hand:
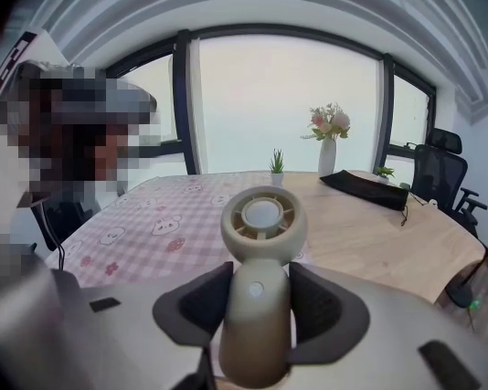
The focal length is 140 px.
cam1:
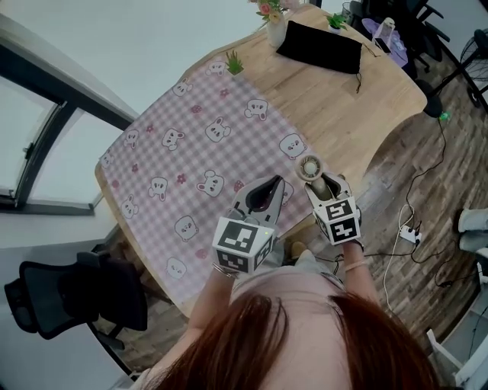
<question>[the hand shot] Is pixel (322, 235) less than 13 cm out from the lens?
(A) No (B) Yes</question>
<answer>(A) No</answer>
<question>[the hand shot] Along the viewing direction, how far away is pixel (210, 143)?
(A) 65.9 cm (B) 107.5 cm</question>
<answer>(B) 107.5 cm</answer>
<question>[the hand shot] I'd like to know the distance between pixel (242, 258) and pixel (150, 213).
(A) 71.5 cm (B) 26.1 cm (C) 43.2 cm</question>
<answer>(C) 43.2 cm</answer>
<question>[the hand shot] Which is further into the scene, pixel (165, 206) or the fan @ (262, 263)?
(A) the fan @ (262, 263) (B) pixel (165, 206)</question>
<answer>(B) pixel (165, 206)</answer>
